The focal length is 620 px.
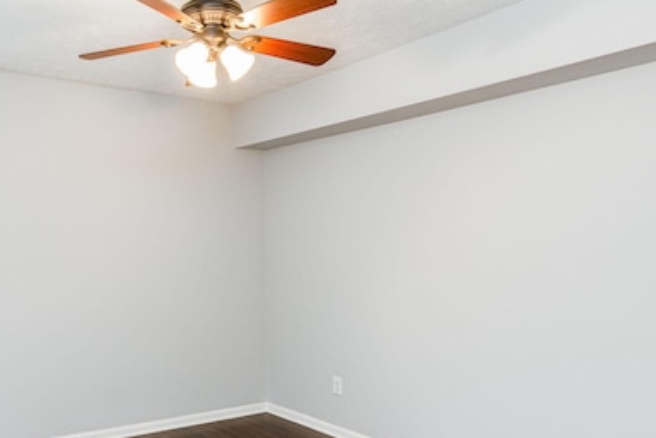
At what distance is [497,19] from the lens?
3.29 meters

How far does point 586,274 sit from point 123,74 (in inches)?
119

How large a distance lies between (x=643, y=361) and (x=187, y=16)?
100 inches

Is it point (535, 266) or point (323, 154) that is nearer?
point (535, 266)

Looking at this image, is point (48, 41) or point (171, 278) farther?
point (171, 278)

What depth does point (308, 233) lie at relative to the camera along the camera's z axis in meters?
4.83

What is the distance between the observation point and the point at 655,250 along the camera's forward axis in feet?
9.79

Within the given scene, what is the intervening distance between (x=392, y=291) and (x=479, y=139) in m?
1.13

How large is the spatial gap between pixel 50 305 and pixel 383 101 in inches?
101

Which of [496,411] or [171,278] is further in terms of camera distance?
[171,278]

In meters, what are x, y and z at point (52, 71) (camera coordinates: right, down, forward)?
(-1.80, -0.96, 3.92)

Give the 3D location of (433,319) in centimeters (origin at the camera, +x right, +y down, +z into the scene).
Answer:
(64, 62, 392)

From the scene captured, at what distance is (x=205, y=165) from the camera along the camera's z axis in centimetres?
488

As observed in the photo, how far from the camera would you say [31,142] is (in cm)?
397

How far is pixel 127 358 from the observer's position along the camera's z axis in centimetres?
435

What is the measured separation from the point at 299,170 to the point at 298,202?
0.26 metres

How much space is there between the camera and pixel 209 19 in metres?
2.59

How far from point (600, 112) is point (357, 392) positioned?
92.7 inches

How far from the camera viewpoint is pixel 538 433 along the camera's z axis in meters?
3.35

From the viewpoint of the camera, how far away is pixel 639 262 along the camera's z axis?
9.94 ft

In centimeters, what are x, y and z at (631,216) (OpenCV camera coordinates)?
(139, 0, 307)
